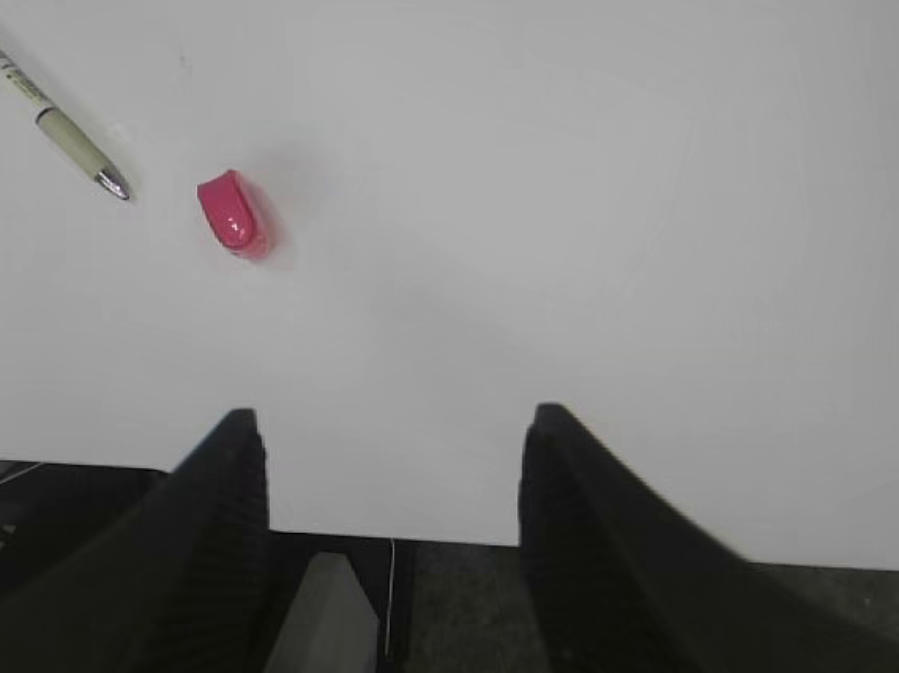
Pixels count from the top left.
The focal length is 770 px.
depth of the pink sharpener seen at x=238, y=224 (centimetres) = 33
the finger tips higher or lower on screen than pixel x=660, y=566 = higher
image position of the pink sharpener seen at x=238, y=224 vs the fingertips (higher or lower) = higher
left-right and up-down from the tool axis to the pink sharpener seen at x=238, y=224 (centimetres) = 6 left; 5 down
